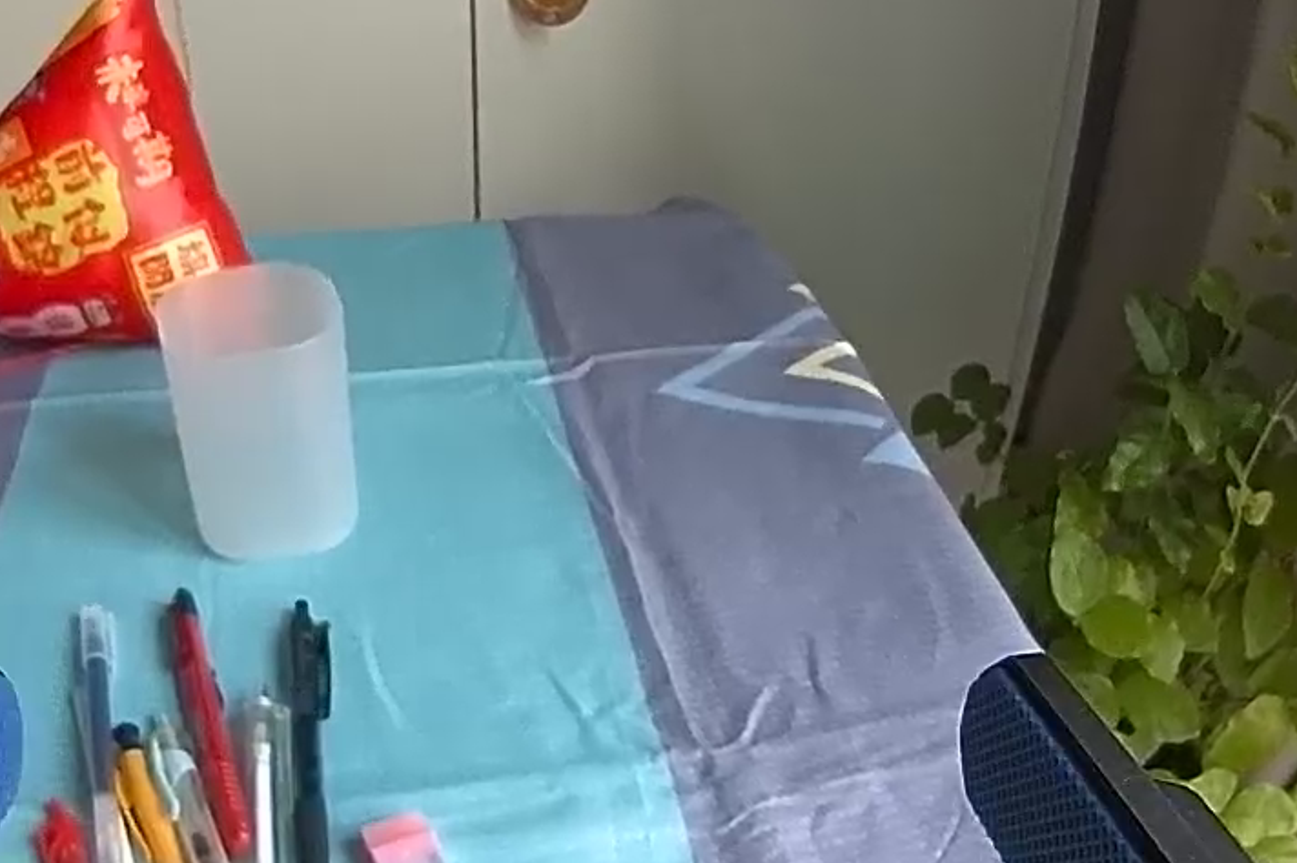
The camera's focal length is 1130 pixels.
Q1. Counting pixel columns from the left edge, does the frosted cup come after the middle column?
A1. No.

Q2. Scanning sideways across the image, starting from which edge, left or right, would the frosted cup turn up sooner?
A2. Left.

